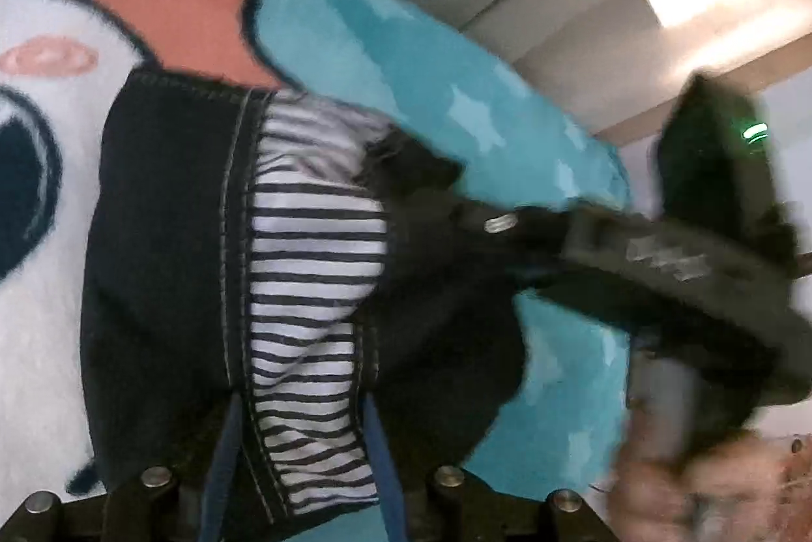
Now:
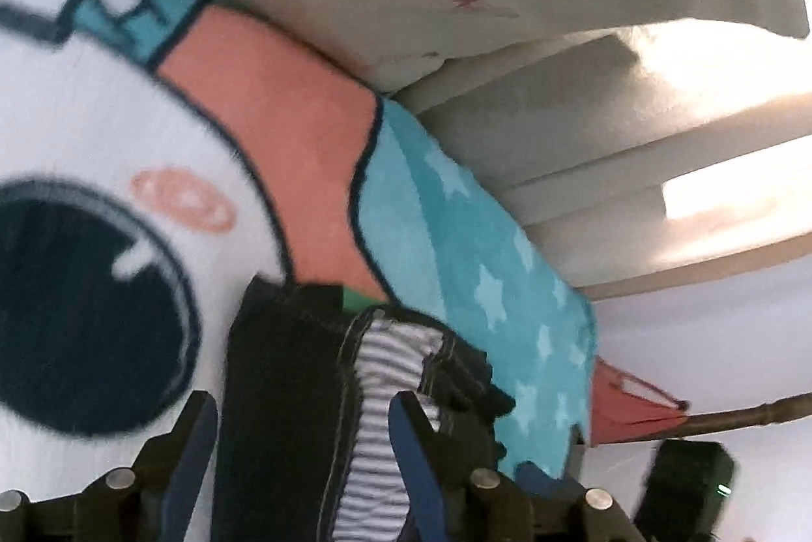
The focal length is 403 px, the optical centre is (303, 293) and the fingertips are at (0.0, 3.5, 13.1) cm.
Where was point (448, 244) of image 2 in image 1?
[396, 62]
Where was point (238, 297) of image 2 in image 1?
[101, 121]
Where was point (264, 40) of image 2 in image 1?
out of view
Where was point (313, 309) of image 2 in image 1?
[186, 80]
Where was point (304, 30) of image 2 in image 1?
out of view
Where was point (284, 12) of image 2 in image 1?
out of view
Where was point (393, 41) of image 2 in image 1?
out of view
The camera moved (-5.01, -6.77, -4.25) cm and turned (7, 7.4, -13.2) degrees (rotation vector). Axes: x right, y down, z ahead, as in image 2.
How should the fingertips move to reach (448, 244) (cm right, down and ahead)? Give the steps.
In image 1: (396, 62)
Lens distortion: too large to triangulate
Depth by eye ≈ 28.5 cm
Right of the camera ≈ 10.8 cm
Down from the camera ≈ -3.7 cm
Offset = (right, down, depth) − fingertips = (10.8, -3.7, 28.5) − (0.0, 3.5, 13.1) = (10.8, -7.2, 15.4) cm
Would the fingertips close on that exact spot? no
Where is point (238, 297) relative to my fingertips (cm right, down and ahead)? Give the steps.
In image 1: (101, 121)
Lens distortion: too large to triangulate
Depth by eye ≈ 17.2 cm
Right of the camera = (x − centre x) × depth ÷ focal length = (238 − 303) × 17.2 ÷ 403 = -2.8 cm
Down from the camera = (y − centre y) × depth ÷ focal length = (297 − 293) × 17.2 ÷ 403 = 0.2 cm
Offset = (right, down, depth) − fingertips = (-2.8, 0.2, 17.2) − (0.0, 3.5, 13.1) = (-2.8, -3.3, 4.1) cm
Would the fingertips close on that exact spot? no
